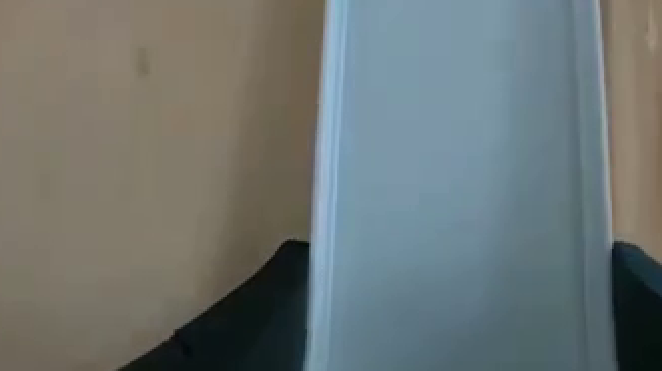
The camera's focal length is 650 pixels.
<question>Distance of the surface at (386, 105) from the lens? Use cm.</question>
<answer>From the lens, the surface at (386, 105) is about 9.6 cm away.</answer>
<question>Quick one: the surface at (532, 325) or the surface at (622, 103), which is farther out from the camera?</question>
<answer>Comparing the surface at (532, 325) and the surface at (622, 103), the more distant object is the surface at (622, 103).</answer>
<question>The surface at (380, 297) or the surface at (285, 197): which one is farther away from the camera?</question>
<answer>Of the surface at (380, 297) and the surface at (285, 197), the more remote from the camera is the surface at (285, 197).</answer>
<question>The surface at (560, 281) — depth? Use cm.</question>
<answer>The depth of the surface at (560, 281) is 8.9 cm.</answer>
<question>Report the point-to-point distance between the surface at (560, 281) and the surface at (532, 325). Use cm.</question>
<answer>The surface at (560, 281) and the surface at (532, 325) sit about 0.7 cm from each other.</answer>
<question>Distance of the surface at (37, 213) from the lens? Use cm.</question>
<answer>The surface at (37, 213) appears at a camera distance of 10.9 cm.</answer>
